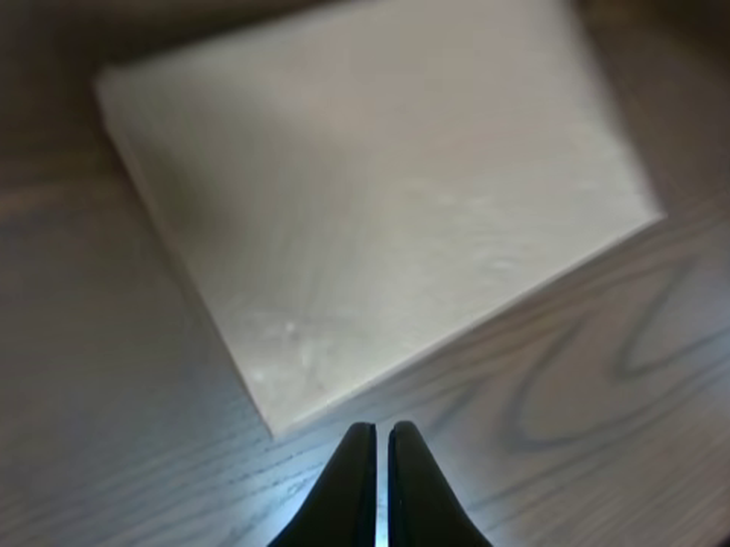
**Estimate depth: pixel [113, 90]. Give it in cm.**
Depth: 16 centimeters.

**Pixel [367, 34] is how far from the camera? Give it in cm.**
About 19 centimeters.

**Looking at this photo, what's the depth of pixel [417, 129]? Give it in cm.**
About 19 centimeters from the camera.

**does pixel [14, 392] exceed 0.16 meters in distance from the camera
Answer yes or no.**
yes

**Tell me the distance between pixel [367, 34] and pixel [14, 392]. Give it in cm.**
I get 23 centimeters.

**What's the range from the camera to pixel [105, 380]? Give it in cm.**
It's 25 centimeters away.

